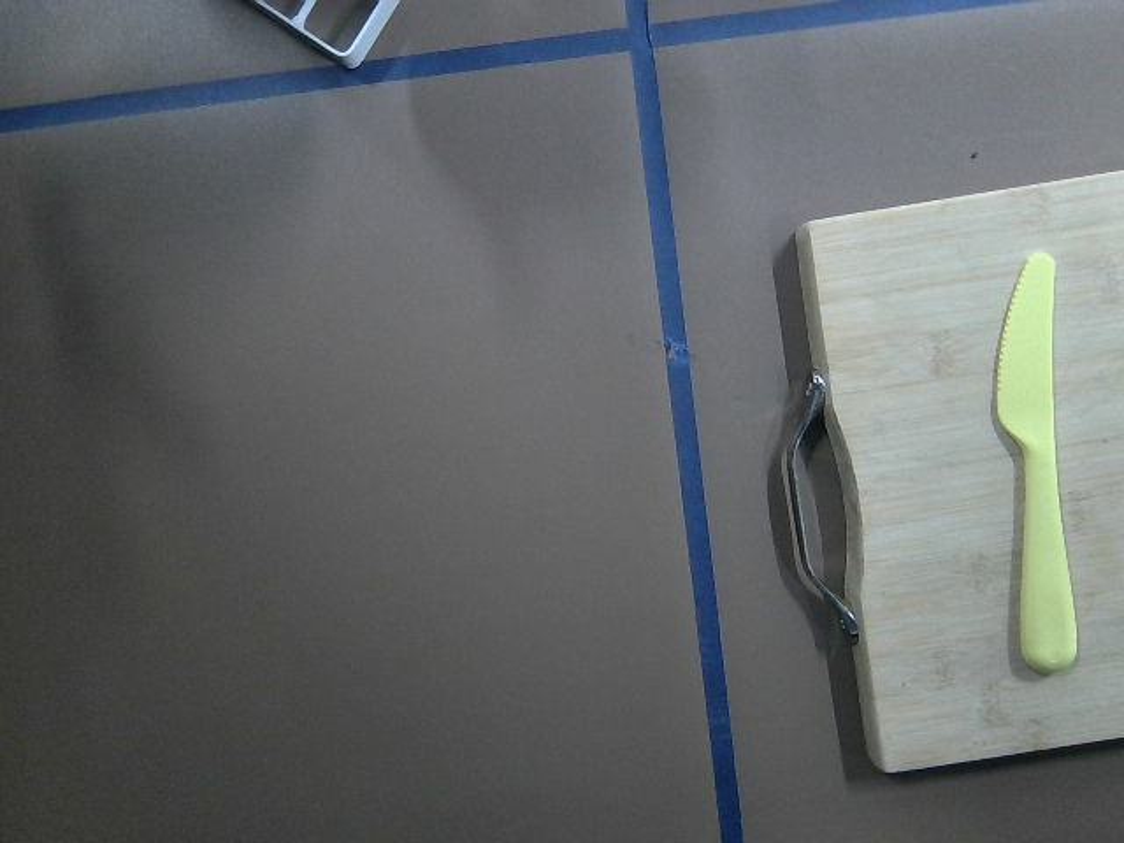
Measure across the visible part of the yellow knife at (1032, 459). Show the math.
True size ≈ 16.6 cm
Opposite edges: (1022, 275), (1045, 671)
Size in pixels = sqrt((1045 - 1022)^2 + (671 - 275)^2) = 397 px
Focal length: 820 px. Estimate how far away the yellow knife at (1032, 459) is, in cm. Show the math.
Distance from the camera = focal length * true size / size in pixels = 820 * 16.6 / 397 = 34.3 cm
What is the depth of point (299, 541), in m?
0.359
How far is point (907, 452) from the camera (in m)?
0.343
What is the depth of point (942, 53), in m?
0.350
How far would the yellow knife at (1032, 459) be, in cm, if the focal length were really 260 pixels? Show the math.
Distance from the camera = focal length * true size / size in pixels = 260 * 16.6 / 397 = 10.9 cm
